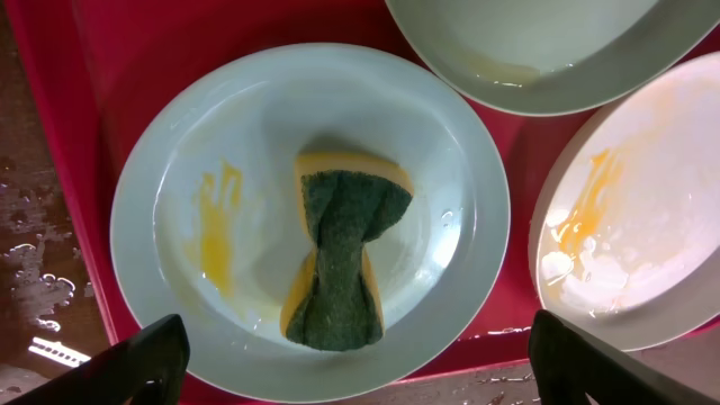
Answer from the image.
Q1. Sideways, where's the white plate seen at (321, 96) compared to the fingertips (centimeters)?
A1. 1.8 cm left

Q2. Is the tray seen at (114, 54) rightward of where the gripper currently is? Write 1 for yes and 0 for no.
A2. 0

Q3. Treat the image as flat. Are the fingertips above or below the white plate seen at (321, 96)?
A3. below

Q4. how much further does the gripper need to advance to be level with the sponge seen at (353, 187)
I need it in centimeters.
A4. 6.9 cm

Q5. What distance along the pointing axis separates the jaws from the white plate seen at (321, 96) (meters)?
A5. 0.099 m

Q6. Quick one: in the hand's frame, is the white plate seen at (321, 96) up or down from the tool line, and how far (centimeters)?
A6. 4.3 cm up

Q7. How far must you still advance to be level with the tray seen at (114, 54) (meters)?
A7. 0.087 m

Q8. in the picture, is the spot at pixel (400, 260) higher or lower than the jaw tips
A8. higher

